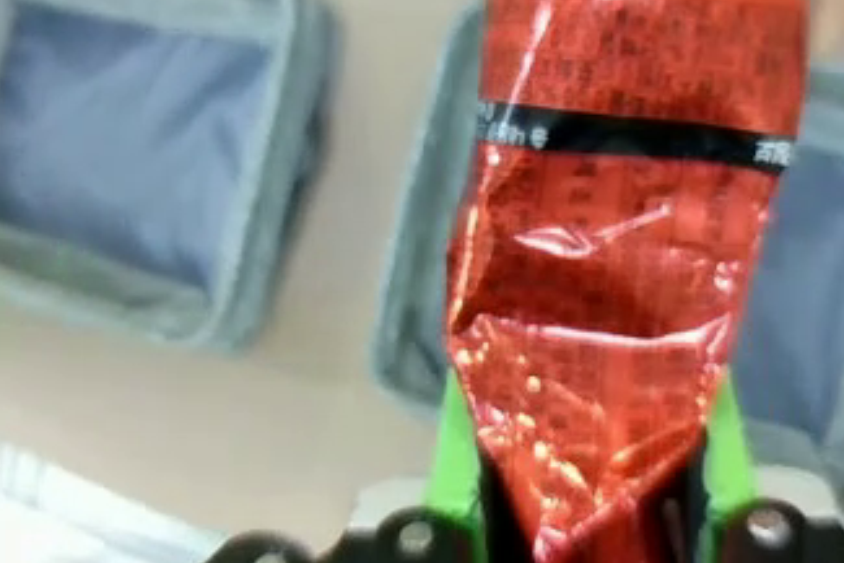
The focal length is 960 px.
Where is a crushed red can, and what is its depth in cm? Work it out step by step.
Location: (642, 71)
Edges: (447, 308), (730, 348)
Size in the image = √((730 − 447)² + (348 − 308)²) = 286 px
Physical size ≈ 4.2 cm
Distance from the camera = focal length × physical size ÷ size in the image = 960 × 4.2 ÷ 286 = 14.1 cm
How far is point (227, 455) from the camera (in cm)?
55.5
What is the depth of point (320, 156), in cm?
57.0
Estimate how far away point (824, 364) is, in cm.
50.3
